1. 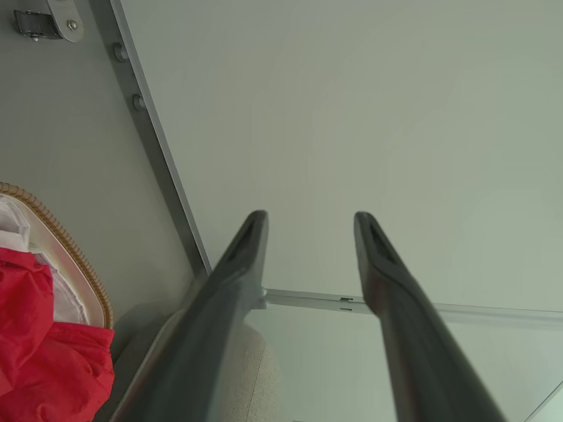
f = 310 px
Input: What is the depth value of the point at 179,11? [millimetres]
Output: 512 mm
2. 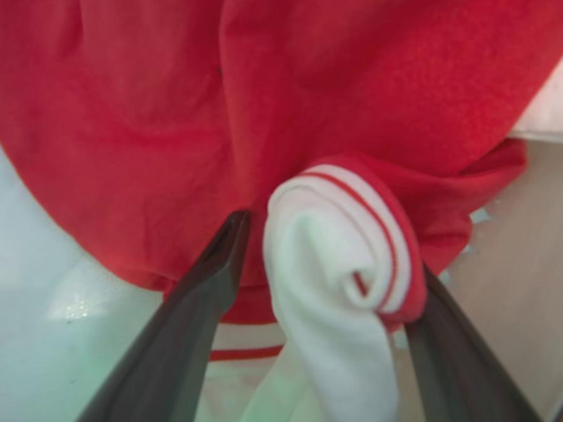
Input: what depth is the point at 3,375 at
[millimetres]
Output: 107 mm
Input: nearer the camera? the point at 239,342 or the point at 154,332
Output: the point at 154,332
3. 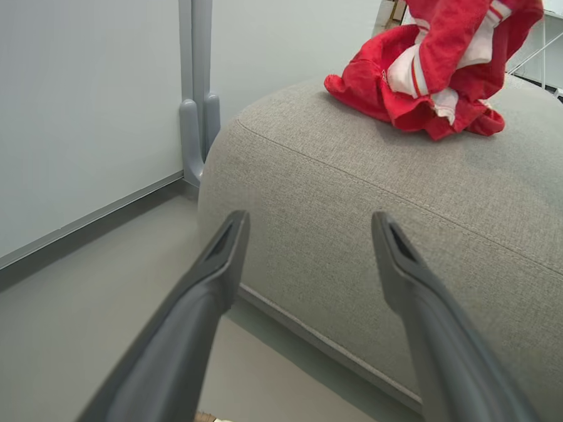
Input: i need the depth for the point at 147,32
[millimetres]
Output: 484 mm
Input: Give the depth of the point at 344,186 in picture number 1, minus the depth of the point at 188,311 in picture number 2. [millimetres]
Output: 587 mm
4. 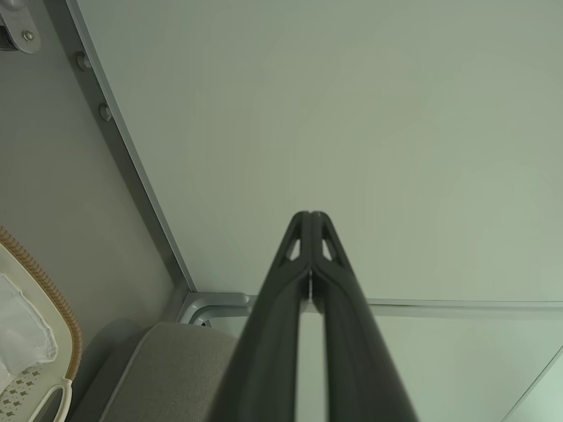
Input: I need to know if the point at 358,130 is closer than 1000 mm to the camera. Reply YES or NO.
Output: YES
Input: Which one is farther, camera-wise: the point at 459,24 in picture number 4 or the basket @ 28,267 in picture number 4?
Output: the point at 459,24 in picture number 4
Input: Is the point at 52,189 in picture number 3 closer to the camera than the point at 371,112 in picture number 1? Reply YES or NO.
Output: YES
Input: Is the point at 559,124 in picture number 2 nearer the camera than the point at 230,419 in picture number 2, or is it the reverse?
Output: the point at 559,124 in picture number 2
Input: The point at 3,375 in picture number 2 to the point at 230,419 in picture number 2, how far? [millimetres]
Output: 81 mm
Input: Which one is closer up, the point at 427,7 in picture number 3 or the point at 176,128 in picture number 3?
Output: the point at 427,7 in picture number 3
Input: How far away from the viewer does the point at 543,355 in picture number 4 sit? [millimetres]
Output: 865 mm
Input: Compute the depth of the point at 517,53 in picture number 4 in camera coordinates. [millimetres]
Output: 435 mm
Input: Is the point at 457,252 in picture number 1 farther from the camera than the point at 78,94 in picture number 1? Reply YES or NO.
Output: YES
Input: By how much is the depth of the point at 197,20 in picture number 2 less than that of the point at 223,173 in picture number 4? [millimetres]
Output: 577 mm
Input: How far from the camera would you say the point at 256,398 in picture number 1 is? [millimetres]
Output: 568 mm
